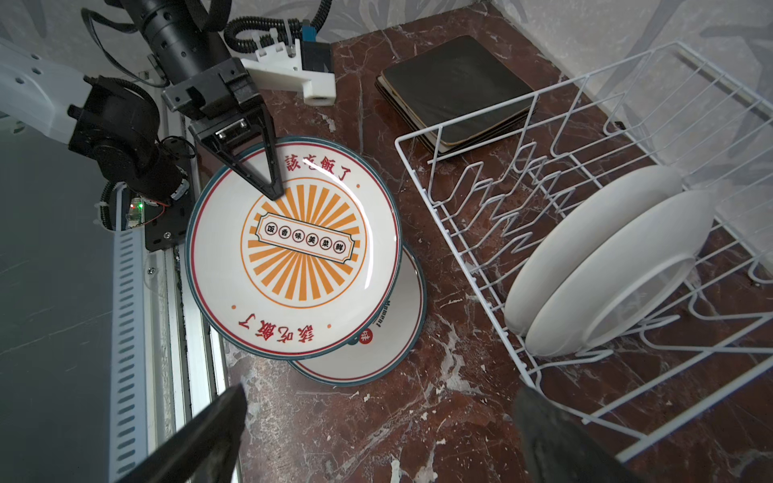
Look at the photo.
Say whether the arm needs to shift left or right to align with the larger white plate @ <645, 186>.
Answer: right
Say whether the arm needs to shift left or right to align with the round plate @ <294, 262>.
Answer: left
Give the vertical distance between the gripper's pointing direction and the larger white plate @ <645, 186> in the hand-mounted camera view.
Answer: up 3.0 centimetres
What's the approach distance from the fingertips to the round plate @ <294, 262>?
Answer: 18.0 centimetres
